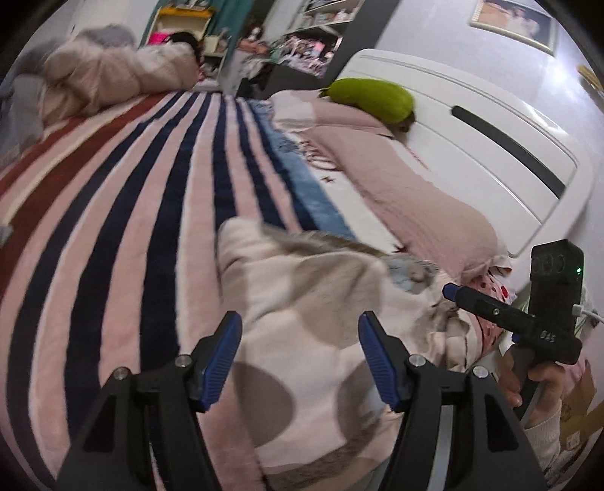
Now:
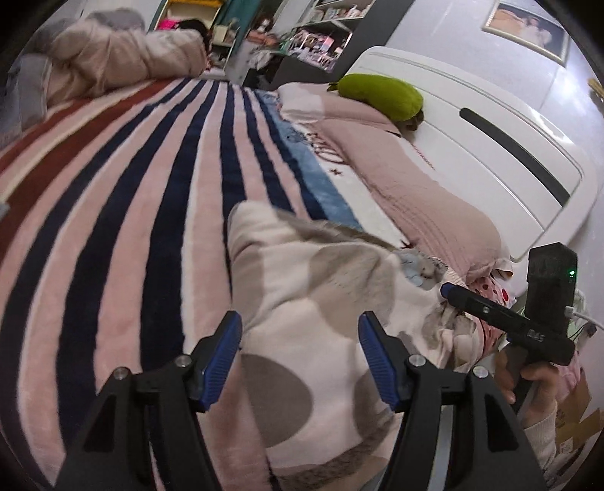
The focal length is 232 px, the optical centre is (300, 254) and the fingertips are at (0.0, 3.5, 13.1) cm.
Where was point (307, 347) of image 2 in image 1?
[289, 354]
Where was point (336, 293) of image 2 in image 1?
[317, 303]
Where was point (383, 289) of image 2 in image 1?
[368, 296]
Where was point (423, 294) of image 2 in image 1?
[412, 298]
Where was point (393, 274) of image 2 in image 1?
[380, 281]
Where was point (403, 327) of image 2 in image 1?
[391, 331]
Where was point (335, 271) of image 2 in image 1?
[317, 282]
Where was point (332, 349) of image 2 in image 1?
[314, 356]
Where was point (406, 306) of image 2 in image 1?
[394, 311]
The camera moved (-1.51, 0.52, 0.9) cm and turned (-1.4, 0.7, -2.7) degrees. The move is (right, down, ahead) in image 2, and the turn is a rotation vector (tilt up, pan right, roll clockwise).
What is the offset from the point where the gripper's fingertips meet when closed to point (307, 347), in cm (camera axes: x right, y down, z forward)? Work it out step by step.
In image 1: (289, 354)
Lens distortion: small
Without the rotation = (289, 354) rotated by (1.4, -0.7, 2.7) degrees = (282, 347)
Parallax in x = 282 − 307 = -25 px
Pixels from centre = 282 − 300 = -18 px
Depth = (focal length × move right − pixels from centre × move ahead) / parallax = (232 × (-1.51) − (-18) × 0.9) / (-25) = (-350.32 − (-16.2)) / (-25) = -334.12 / (-25) = 13.4 cm
Right of the camera ≈ 0.4 cm
Down from the camera ≈ 5.7 cm
Offset = (right, down, depth) − fingertips = (0.4, 5.7, 13.4) − (0.0, 3.5, 13.1) = (0.4, 2.2, 0.3) cm
Between the fingers? no
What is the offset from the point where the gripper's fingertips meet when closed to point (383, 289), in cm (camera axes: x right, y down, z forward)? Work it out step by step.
In image 1: (368, 296)
Lens distortion: too large to triangulate
Depth ≈ 19.3 cm
Right of the camera ≈ 7.3 cm
Down from the camera ≈ 3.1 cm
Offset = (right, down, depth) − fingertips = (7.3, 3.1, 19.3) − (0.0, 3.5, 13.1) = (7.3, -0.4, 6.2) cm
Between the fingers? no
